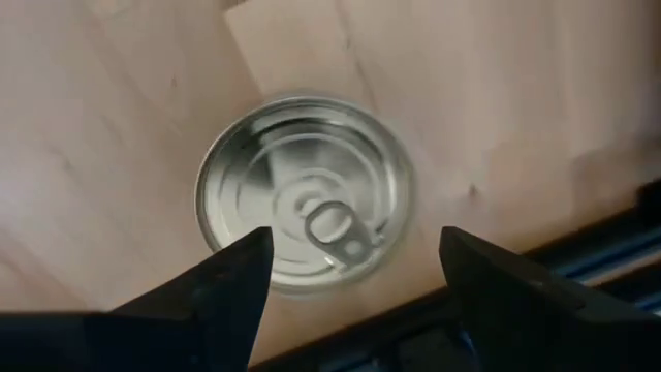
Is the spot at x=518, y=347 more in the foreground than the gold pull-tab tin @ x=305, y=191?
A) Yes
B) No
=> A) Yes
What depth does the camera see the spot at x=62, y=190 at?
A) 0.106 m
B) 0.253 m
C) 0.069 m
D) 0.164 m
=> D) 0.164 m
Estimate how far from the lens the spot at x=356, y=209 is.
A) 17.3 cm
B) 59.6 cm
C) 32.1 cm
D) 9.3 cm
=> A) 17.3 cm
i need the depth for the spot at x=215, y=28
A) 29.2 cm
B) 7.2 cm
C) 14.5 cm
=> C) 14.5 cm
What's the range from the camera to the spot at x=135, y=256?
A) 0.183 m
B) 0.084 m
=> A) 0.183 m
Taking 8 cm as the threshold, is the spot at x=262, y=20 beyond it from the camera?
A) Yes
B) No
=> A) Yes
